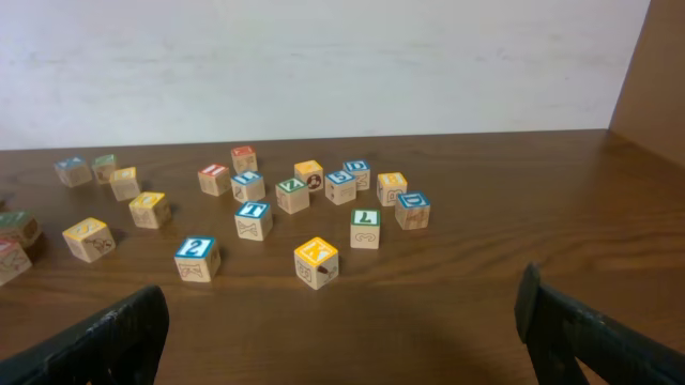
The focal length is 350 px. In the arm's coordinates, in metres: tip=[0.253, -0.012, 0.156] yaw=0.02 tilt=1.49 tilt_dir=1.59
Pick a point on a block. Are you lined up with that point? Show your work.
Block: at (315, 255)
Where the gripper would land if it went straight down: below the image
Offset right in the image ≈ -0.027 m
Offset up in the image ≈ 0.180 m
Image right, in the arm's axes = (cos(yaw), sin(yaw)) = (cos(0.02), sin(0.02)) = (1.000, 0.020)
Image up, in the arm's axes = (-sin(yaw), cos(yaw)) = (-0.020, 1.000)
Move = offset right · image right + offset up · image up = -0.027 · (1.000, 0.020) + 0.180 · (-0.020, 1.000) = (-0.031, 0.179) m
New position = tip + move = (0.253, -0.012) + (-0.031, 0.179) = (0.222, 0.167) m
Distance to move = √((-0.031)² + 0.179²) = 0.182 m
Lined up (within 0.02 m)? 0.182 ≥ 0.02, so no
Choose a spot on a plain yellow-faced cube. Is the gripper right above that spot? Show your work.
Plain yellow-faced cube: at (391, 185)
Where the gripper would land if it went straight down: below the image
Offset right in the image ≈ 0.056 m
Offset up in the image ≈ 0.304 m
Image right, in the arm's axes = (cos(yaw), sin(yaw)) = (cos(0.02), sin(0.02)) = (1.000, 0.020)
Image up, in the arm's axes = (-sin(yaw), cos(yaw)) = (-0.020, 1.000)
Move = offset right · image right + offset up · image up = 0.056 · (1.000, 0.020) + 0.304 · (-0.020, 1.000) = (0.050, 0.305) m
New position = tip + move = (0.253, -0.012) + (0.050, 0.305) = (0.303, 0.293) m
Distance to move = √(0.050² + 0.305²) = 0.309 m
Lined up (within 0.02 m)? 0.309 ≥ 0.02, so no
